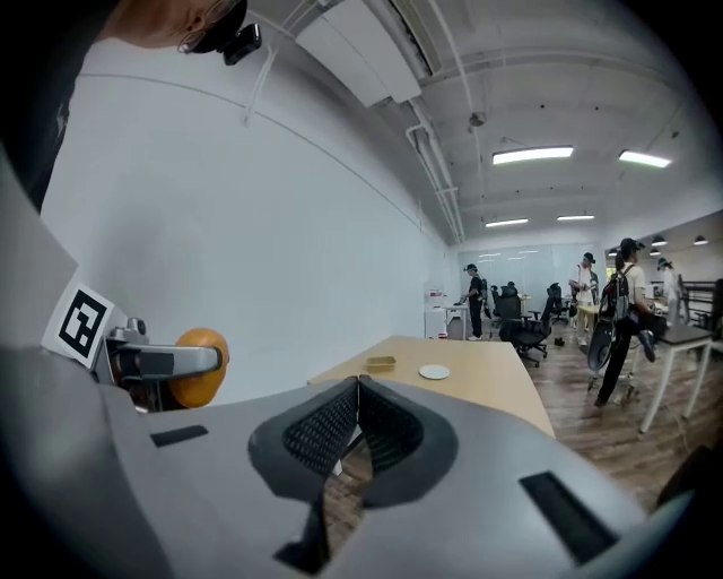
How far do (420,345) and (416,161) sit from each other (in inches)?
109.60

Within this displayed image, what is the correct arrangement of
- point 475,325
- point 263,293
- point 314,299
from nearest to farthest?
point 263,293 → point 314,299 → point 475,325

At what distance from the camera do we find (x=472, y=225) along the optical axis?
13.897 ft

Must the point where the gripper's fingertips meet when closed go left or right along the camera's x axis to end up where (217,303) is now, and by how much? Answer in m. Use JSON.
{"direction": "left", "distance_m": 0.489}

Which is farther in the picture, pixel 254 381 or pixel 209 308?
pixel 254 381

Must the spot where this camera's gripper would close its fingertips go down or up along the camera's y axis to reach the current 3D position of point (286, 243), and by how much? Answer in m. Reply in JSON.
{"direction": "up", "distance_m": 0.260}

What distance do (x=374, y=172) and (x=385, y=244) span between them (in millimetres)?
691

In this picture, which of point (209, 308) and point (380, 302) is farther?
point (380, 302)

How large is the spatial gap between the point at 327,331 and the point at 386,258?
885mm

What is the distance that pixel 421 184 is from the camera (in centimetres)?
273.4

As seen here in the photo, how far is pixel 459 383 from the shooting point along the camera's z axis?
0.64 m

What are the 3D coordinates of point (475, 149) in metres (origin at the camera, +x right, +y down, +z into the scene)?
(1.939, -2.397, 2.098)

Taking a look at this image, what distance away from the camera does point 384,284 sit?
1.44m

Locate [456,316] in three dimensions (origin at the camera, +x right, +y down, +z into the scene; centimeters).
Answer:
(312.7, 86.3, 513.4)

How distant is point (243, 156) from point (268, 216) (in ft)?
0.95

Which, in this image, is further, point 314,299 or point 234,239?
point 314,299

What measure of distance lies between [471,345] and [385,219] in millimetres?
1274

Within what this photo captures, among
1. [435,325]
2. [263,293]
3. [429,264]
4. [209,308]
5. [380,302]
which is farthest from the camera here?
[429,264]

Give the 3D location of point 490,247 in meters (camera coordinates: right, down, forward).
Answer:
(3.613, -1.196, 4.026)

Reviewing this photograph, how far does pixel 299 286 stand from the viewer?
2.531ft

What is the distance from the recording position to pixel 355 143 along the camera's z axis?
1.16m

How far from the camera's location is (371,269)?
1280 millimetres

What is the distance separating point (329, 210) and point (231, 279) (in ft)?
2.15

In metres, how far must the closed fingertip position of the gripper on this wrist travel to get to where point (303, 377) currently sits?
0.80

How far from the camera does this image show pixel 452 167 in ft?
8.86

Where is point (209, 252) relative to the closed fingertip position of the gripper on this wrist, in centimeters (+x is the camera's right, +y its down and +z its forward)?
(-51.1, -17.9, 35.3)

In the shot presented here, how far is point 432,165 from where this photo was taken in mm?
1695
